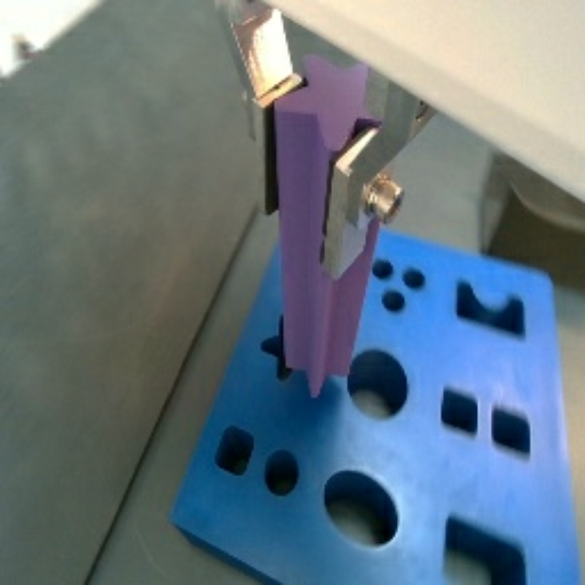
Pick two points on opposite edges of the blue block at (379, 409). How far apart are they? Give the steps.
True span: about 23.6 cm
Opposite edges: (213, 409), (561, 409)
Span in the image = 561 - 213 = 348 px
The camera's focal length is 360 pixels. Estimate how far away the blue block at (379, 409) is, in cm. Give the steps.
Distance from the camera = focal length * true span / span in the image = 360 * 23.6 / 348 = 24.4 cm
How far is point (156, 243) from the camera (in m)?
0.318
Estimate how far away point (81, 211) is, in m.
0.278
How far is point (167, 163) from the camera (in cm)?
33.9
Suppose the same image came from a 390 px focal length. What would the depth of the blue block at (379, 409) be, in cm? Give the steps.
Distance from the camera = focal length * true span / span in the image = 390 * 23.6 / 348 = 26.4 cm
